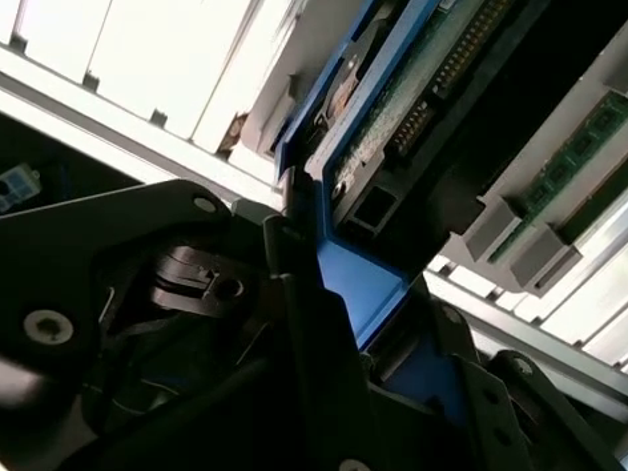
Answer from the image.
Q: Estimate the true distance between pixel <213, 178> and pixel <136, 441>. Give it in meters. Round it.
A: 0.26 m
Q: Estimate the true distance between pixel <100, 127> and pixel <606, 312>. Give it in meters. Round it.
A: 0.34 m
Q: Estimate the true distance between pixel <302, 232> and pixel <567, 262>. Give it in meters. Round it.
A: 0.24 m
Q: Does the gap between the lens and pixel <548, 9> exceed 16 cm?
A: Nope
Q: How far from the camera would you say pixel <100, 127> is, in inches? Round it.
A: 12 in
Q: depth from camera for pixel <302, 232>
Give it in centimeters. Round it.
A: 12 cm
